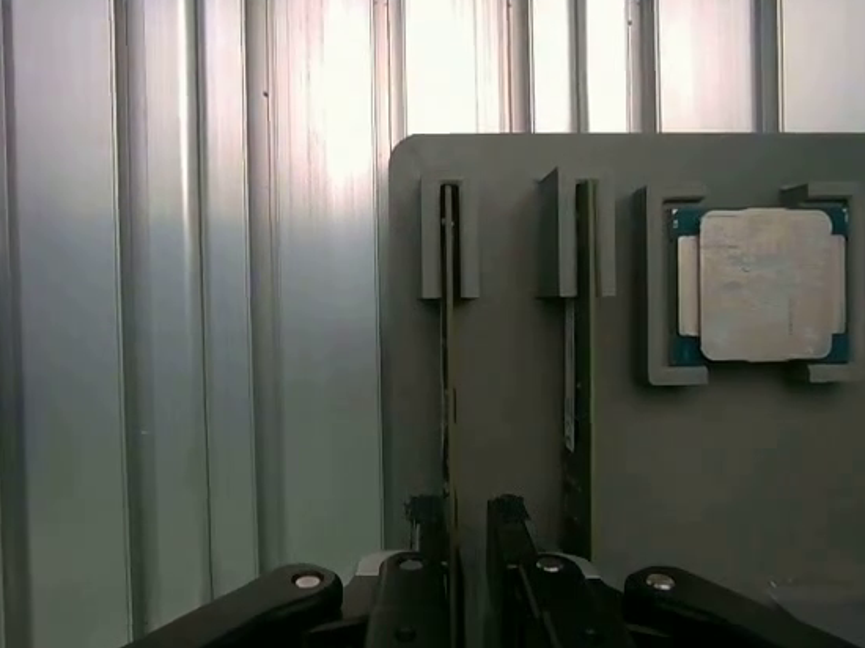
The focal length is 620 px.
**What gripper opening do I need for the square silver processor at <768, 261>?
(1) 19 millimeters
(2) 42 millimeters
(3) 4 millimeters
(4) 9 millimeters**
2

